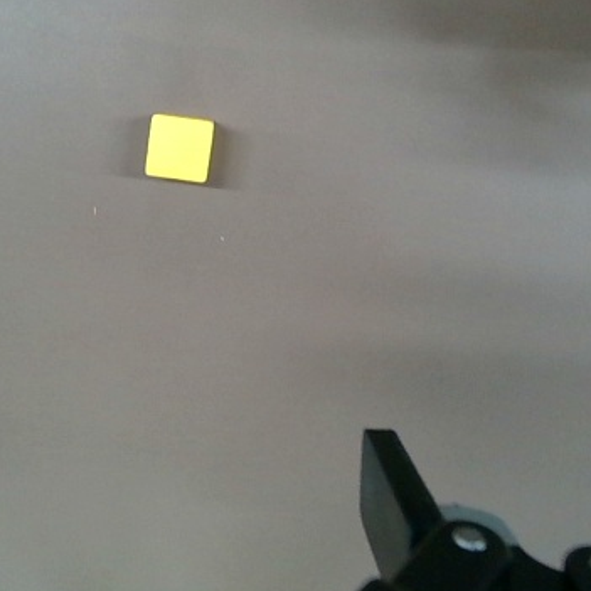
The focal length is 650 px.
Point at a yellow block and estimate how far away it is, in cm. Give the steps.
Position in the image: (179, 142)
Edge pixels: (149, 144), (211, 152)
Size in the image = sqrt((211 - 149)**2 + (152 - 144)**2) = 63 px
Real size ~ 4.9 cm
Depth = focal length * real size / size in the image = 650 * 4.9 / 63 = 50.6 cm
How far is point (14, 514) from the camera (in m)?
0.632
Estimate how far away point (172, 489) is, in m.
0.623
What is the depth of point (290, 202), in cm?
57.7
